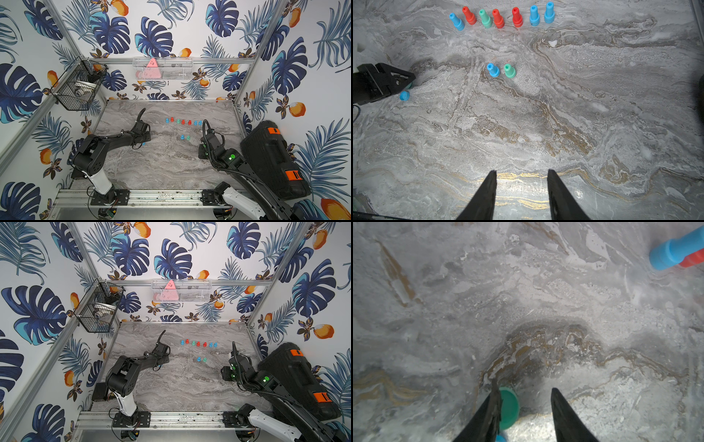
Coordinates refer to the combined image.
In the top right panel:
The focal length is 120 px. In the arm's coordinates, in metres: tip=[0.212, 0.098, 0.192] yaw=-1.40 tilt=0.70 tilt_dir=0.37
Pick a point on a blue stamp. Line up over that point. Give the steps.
Blue stamp: at (493, 70)
Spot straight below the gripper: (537, 151)
Gap right in the picture ≈ -0.100 m
Gap up in the picture ≈ 0.174 m
Picture right, in the arm's axes = (cos(yaw), sin(yaw)) = (cos(-1.40), sin(-1.40)) = (0.170, -0.985)
Picture up, in the arm's axes = (-sin(yaw), cos(yaw)) = (0.985, 0.170)
Move = gap right × picture right + gap up × picture up = -0.100 × (0.170, -0.985) + 0.174 × (0.985, 0.170) = (0.154, 0.128) m
Goal = tip + move = (0.212, 0.098) + (0.154, 0.128) = (0.366, 0.226) m
Length of the move = √(0.154² + 0.128²) = 0.200 m
Lined up before moving (within 0.02 m)? 0.200 ≥ 0.02, so no
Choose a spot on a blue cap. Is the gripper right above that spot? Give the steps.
Blue cap: at (404, 96)
Spot straight below the gripper: (537, 151)
Gap right in the picture ≈ -0.379 m
Gap up in the picture ≈ 0.133 m
Picture right, in the arm's axes = (cos(yaw), sin(yaw)) = (cos(-1.40), sin(-1.40)) = (0.170, -0.985)
Picture up, in the arm's axes = (-sin(yaw), cos(yaw)) = (0.985, 0.170)
Move = gap right × picture right + gap up × picture up = -0.379 × (0.170, -0.985) + 0.133 × (0.985, 0.170) = (0.067, 0.396) m
Goal = tip + move = (0.212, 0.098) + (0.067, 0.396) = (0.279, 0.494) m
Length of the move = √(0.067² + 0.396²) = 0.402 m
Lined up (within 0.02 m)? 0.402 ≥ 0.02, so no
